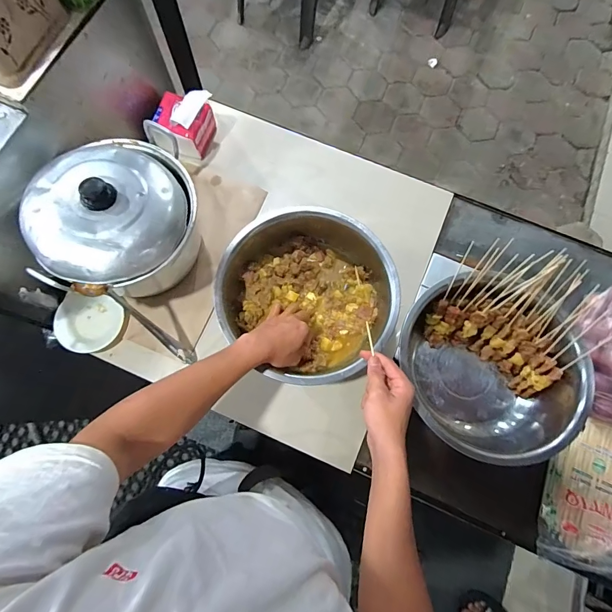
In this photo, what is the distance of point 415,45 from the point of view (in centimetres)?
205.9

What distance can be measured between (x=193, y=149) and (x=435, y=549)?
1562 mm

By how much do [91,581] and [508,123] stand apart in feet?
7.88

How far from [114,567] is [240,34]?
99.11 inches

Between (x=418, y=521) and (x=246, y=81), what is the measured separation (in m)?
2.25

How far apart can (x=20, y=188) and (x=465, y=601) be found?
1.77 metres

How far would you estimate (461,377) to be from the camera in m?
0.68

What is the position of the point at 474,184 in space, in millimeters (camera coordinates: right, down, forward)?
(850, -613, 1859)

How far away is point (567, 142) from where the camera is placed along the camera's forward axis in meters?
1.92

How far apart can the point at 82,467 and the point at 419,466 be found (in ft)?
1.86

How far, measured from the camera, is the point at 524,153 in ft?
6.28

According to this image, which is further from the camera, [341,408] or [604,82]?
[604,82]

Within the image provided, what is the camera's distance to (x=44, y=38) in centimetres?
53.5

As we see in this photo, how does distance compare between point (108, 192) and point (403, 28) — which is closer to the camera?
point (108, 192)

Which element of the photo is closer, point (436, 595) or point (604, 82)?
point (436, 595)

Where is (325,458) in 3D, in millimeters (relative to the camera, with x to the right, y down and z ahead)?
(33, 261, 631)

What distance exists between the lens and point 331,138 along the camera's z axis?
1.92m

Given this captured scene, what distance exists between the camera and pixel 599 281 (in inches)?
28.63

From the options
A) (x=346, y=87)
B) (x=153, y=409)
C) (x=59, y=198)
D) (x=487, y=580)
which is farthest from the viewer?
(x=346, y=87)

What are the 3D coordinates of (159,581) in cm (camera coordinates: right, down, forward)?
(-10.5, 19.7, 26.4)

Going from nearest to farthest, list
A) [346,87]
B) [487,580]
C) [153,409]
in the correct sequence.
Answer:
1. [153,409]
2. [487,580]
3. [346,87]

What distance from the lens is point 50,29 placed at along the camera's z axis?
1.772 ft

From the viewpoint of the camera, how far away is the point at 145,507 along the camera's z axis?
48.7cm
